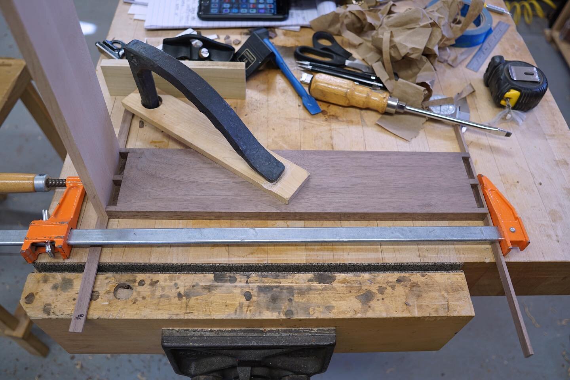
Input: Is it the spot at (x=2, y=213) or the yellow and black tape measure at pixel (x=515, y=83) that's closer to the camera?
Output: The yellow and black tape measure at pixel (x=515, y=83)
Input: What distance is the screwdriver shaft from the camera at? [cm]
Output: About 49.5 cm
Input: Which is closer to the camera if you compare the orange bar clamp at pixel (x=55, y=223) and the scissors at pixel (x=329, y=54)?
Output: The orange bar clamp
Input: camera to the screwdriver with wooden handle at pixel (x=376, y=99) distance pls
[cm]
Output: About 50.3 cm
